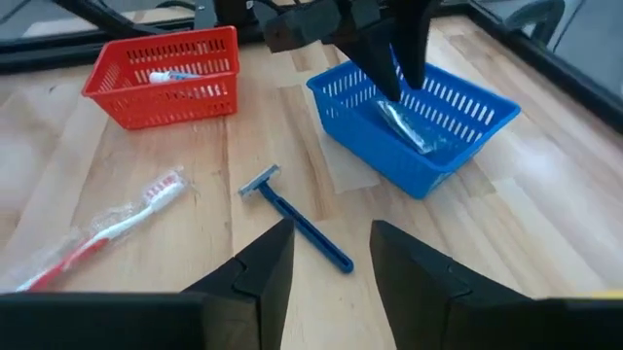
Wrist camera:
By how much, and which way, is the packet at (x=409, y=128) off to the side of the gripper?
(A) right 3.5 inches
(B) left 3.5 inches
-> A
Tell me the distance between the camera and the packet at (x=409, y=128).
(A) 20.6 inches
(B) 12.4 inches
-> B
